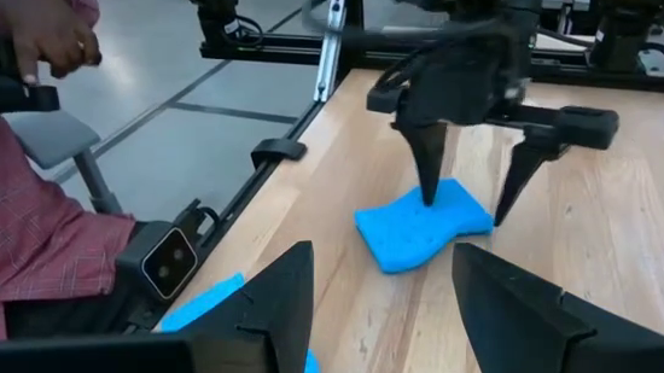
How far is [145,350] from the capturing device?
0.035 metres

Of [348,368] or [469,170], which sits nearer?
[348,368]

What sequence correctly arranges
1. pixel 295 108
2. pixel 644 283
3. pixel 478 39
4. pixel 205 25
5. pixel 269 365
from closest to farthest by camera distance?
pixel 269 365 < pixel 478 39 < pixel 644 283 < pixel 205 25 < pixel 295 108

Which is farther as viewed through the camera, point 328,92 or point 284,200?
point 328,92

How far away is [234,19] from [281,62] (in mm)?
116

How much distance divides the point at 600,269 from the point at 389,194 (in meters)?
0.186

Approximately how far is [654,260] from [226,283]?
0.334 metres

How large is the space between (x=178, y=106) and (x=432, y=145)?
236.2 centimetres

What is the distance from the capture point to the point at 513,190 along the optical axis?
28.2 cm

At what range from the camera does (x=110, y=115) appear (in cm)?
241.3

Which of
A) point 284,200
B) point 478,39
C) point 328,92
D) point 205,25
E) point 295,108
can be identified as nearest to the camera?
point 478,39

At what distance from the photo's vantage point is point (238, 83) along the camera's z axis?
8.433 feet

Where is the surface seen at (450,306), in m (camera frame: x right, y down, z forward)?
(0.088, 0.088, 0.282)

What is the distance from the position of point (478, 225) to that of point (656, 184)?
19.1 centimetres

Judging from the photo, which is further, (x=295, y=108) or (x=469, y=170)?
(x=295, y=108)

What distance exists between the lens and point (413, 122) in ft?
0.988

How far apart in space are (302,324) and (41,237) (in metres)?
0.592

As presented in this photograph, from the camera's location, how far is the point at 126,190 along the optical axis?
1822 mm

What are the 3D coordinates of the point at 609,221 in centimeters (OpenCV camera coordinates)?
(24.1, 3.0, 32.5)

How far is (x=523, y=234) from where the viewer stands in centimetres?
32.6

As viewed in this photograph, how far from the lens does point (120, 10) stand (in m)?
4.170

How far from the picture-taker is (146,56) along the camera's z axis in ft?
10.249

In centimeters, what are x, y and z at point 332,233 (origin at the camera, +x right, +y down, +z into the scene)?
(0.1, 4.2, 35.2)
